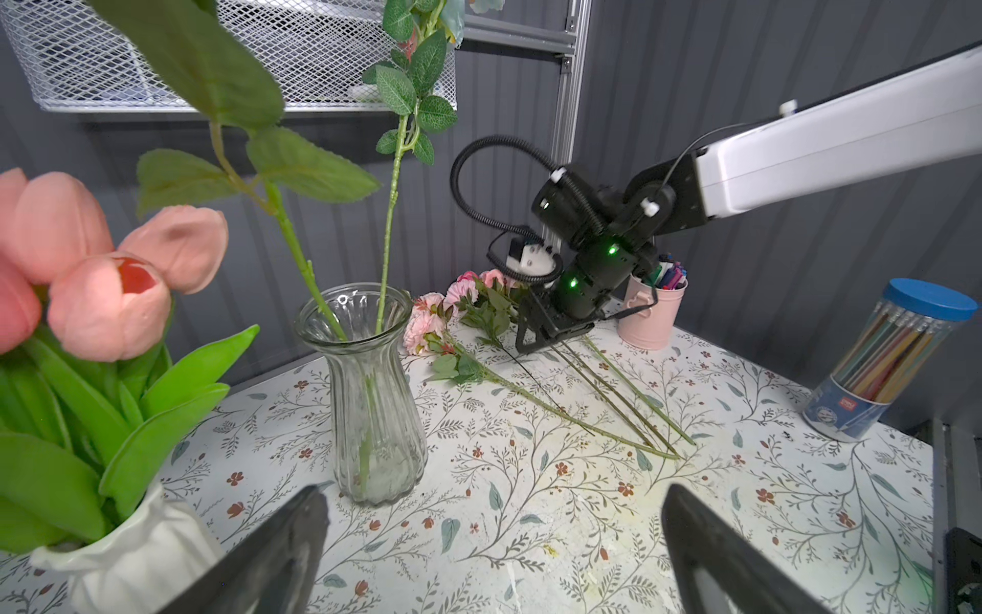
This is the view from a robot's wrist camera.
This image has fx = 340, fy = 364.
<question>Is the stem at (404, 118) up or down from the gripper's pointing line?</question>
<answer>It's up in the gripper's frame.</answer>
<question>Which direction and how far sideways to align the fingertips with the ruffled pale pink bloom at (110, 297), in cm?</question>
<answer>Something like 14.4 centimetres to the left.</answer>
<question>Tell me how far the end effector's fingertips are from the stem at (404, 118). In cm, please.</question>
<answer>About 32.3 centimetres from the stem at (404, 118).</answer>
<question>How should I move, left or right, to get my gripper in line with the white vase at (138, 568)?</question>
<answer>Left.</answer>
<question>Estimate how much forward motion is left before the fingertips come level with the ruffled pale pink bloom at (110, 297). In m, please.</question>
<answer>0.055 metres or so.</answer>
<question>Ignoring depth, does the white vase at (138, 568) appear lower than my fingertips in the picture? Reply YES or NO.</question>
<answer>YES.</answer>
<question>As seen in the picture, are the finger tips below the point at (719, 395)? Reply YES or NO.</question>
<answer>YES.</answer>
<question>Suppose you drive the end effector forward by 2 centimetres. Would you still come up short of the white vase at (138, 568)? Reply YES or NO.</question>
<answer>YES</answer>
